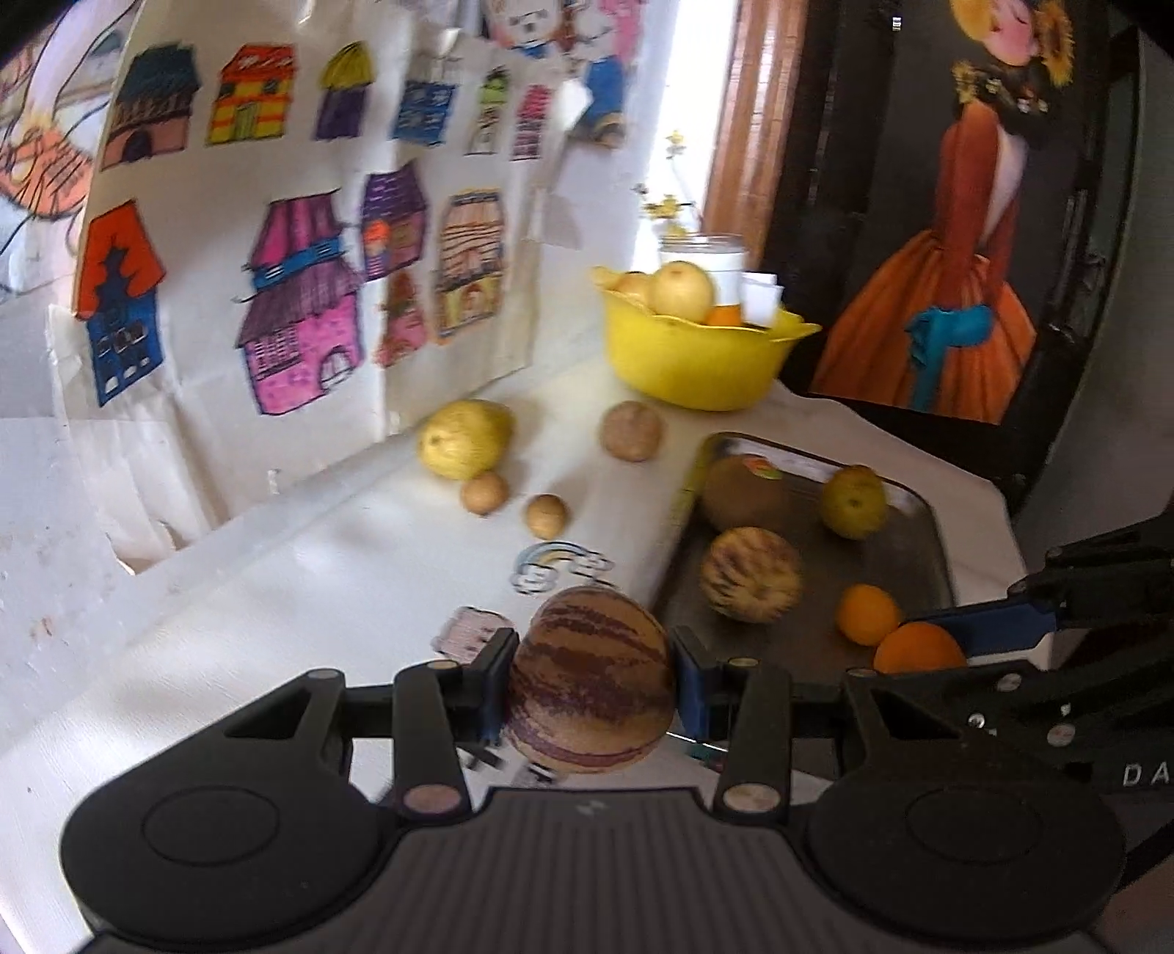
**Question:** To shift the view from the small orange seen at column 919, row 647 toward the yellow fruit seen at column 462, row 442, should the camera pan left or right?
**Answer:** left

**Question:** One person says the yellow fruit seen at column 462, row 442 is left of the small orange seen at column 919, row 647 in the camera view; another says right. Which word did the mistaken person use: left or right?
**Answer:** right

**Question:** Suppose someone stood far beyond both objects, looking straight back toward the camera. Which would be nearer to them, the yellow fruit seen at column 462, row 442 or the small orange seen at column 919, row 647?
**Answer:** the yellow fruit

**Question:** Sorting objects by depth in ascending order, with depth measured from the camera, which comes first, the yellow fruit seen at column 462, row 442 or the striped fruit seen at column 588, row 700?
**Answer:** the striped fruit

